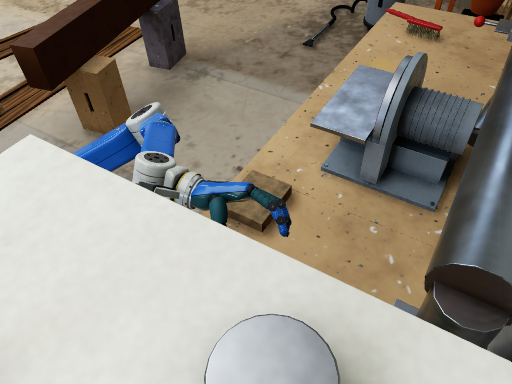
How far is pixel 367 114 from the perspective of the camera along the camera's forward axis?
124.4 cm

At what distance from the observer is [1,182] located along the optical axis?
0.332 metres

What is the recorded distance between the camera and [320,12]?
4267 mm

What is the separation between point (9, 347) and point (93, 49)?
285.0 cm

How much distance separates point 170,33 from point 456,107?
9.301 ft

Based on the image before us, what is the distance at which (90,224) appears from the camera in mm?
299

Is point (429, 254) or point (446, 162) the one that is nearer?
point (429, 254)

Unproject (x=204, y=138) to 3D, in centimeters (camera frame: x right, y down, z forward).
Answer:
(-35.8, -37.2, 291.1)

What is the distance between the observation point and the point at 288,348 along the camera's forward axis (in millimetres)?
191

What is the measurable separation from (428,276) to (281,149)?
0.995 meters

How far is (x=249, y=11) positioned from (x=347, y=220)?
371.5 cm

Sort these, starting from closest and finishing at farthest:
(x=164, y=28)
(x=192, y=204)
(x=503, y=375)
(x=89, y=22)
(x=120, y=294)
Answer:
(x=503, y=375)
(x=120, y=294)
(x=192, y=204)
(x=89, y=22)
(x=164, y=28)

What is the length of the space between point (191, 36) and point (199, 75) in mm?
727

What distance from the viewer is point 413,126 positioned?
3.890 feet

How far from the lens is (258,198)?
65.3cm

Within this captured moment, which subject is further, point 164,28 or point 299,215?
point 164,28

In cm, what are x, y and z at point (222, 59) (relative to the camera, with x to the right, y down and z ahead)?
(-29.3, -116.1, 366.7)

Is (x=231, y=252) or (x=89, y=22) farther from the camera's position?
(x=89, y=22)

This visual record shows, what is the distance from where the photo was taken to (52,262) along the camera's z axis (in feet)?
0.909

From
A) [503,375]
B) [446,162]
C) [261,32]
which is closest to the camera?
[503,375]

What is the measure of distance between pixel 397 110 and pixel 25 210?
1.002 meters

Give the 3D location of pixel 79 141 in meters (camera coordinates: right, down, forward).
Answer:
(-1.237, -0.354, 2.934)

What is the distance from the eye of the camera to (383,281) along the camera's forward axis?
1.056 meters
